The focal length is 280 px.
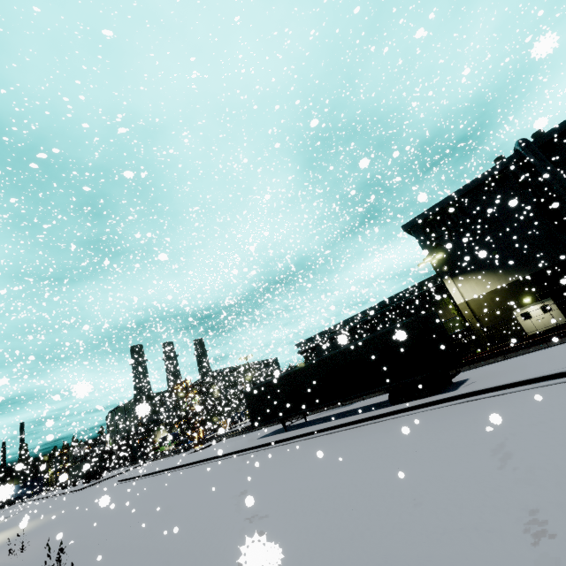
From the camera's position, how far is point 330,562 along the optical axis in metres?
4.33

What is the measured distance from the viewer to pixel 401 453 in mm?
8000

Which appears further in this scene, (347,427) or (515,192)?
(515,192)

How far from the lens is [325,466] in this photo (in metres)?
9.41

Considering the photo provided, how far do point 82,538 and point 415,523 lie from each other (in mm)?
14301

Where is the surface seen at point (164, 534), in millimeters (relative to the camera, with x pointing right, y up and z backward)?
(-3553, -7515, -8453)

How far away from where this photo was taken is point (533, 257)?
2644 centimetres

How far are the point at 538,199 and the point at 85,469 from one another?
1435 inches

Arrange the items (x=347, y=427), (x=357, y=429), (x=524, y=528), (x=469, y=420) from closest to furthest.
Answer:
1. (x=524, y=528)
2. (x=469, y=420)
3. (x=357, y=429)
4. (x=347, y=427)

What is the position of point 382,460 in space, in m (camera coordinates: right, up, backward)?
(2.81, -5.01, -8.00)

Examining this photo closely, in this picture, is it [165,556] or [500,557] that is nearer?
[500,557]

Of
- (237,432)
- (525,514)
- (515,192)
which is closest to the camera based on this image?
(525,514)

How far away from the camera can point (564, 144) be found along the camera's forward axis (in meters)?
25.4

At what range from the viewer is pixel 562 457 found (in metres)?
4.87

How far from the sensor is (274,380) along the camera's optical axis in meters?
8.30

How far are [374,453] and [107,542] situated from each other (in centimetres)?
967

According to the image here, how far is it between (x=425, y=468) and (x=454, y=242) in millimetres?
30147

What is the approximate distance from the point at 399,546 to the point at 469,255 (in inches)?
1266

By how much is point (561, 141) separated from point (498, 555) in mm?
35594

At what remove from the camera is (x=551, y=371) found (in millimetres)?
9641

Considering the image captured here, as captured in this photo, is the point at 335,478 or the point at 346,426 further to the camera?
the point at 346,426

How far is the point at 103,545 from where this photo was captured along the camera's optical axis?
9609mm

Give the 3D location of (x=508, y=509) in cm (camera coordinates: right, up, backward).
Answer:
(323, -325, -405)
